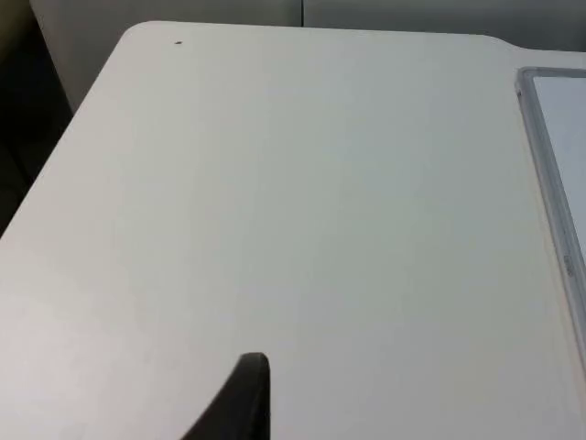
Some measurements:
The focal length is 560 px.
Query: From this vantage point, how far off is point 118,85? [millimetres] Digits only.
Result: 671
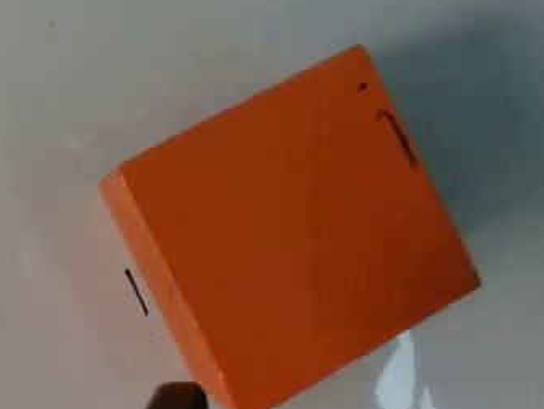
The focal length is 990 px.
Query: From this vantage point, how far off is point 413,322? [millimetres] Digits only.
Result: 180
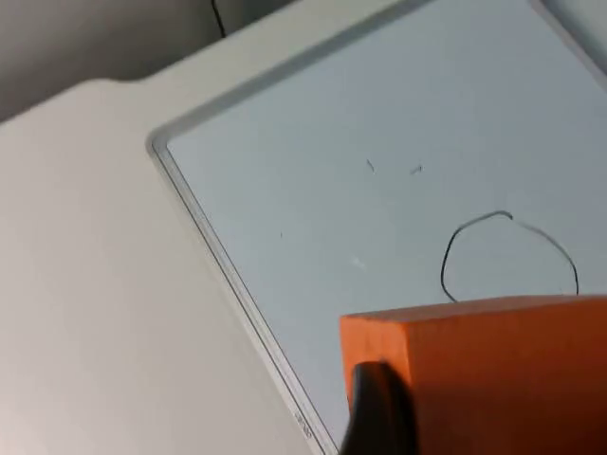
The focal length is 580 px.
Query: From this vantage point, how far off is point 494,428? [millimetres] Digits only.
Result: 109
